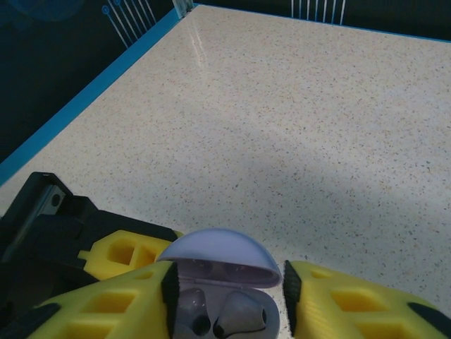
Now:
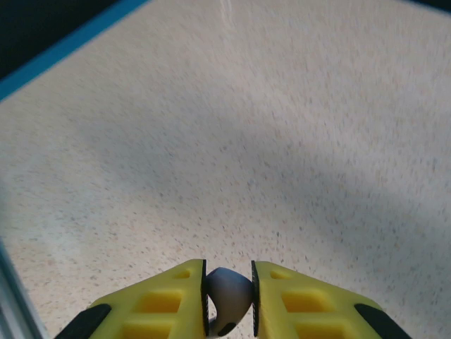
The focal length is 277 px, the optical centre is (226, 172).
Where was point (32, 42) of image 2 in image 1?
[31, 119]
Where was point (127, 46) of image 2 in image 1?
[122, 107]
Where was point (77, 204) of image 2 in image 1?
hidden
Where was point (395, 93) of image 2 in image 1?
[377, 109]
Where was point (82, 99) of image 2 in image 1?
[89, 164]
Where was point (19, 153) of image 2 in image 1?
hidden
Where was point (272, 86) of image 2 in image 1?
[266, 121]
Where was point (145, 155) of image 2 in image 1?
[162, 206]
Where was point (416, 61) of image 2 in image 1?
[387, 78]
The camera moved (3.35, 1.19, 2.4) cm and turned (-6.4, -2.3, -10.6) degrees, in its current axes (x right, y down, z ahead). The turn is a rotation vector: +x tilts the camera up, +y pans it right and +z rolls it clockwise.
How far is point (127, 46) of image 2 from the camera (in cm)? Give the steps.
Match in image 1: (122, 107)
Lens distortion: small
With the camera's turn undone = (122, 107) rotated by (6.4, 2.3, 10.6) degrees = (148, 57)
Parallax in x = 148 - 127 = 21 px
Pixels from centre = 148 - 226 = -78 px
Depth = (focal length * move right - pixels from centre * move ahead) / parallax = (277 * 3.35 - (-78) * 2.4) / 21 = (927.95 - (-187.2)) / 21 = 1115.15 / 21 = 53.1 cm
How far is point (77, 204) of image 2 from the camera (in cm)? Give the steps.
Match in image 1: hidden, so can't triangulate
Depth by eye ~ 37.3 cm
